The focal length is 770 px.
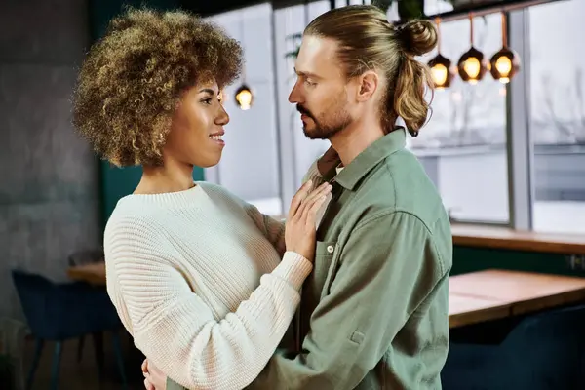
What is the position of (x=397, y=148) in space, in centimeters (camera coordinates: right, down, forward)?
(23, -10, 167)

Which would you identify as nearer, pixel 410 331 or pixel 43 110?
pixel 410 331

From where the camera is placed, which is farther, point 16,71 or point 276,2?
point 276,2

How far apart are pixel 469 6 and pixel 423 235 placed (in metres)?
3.34

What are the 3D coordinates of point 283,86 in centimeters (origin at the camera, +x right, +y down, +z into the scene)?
(-9, -101, 717)

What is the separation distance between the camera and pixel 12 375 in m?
4.20

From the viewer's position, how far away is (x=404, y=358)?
1575 mm

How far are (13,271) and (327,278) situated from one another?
153 inches

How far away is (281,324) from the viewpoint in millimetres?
1552

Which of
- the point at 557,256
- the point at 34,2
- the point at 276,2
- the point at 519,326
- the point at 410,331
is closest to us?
the point at 410,331

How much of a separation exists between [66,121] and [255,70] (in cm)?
233

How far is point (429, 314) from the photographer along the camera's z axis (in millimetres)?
1616

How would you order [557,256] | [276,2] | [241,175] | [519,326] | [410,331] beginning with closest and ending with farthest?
[410,331]
[519,326]
[557,256]
[276,2]
[241,175]

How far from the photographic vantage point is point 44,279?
4.73m

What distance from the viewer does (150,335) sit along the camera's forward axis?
4.97 ft

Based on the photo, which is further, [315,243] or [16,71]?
[16,71]

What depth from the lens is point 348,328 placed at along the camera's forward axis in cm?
147

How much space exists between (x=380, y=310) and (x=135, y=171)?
5.63m

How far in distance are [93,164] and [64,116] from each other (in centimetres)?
48

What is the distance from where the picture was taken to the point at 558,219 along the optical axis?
5.18 metres

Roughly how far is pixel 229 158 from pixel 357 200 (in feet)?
20.8

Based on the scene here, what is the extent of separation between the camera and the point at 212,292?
63.5 inches

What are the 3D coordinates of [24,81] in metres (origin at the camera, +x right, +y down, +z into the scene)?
(-1.92, -0.81, 5.51)
